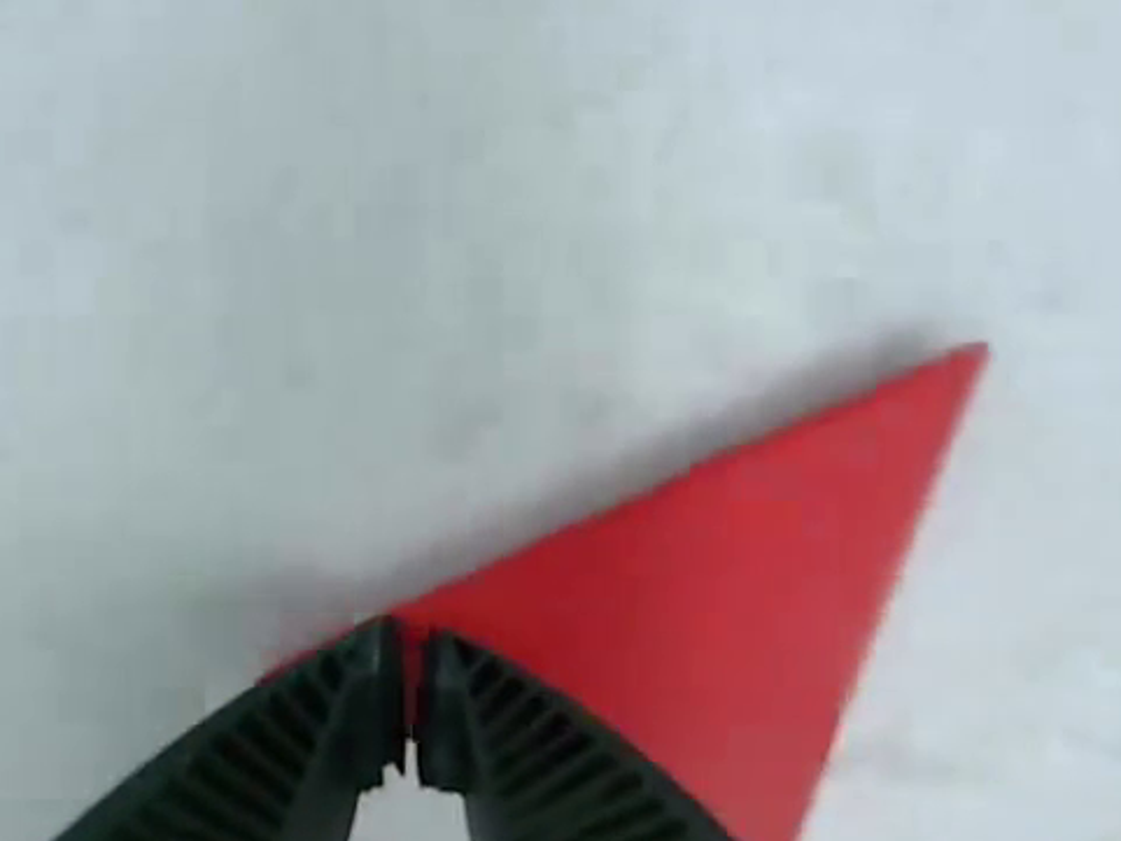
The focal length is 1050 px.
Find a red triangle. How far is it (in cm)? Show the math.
Pixel: (704, 611)
Opposite edges: (686, 474), (824, 765)
Span in pixels = sqrt((824 - 686)^2 + (765 - 474)^2) = 322 px
Real span: about 4.3 cm
Depth = focal length * real span / span in pixels = 1050 * 4.3 / 322 = 14.0 cm
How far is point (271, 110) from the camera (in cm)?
14.0
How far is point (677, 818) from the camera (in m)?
0.094
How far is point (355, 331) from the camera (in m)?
0.143
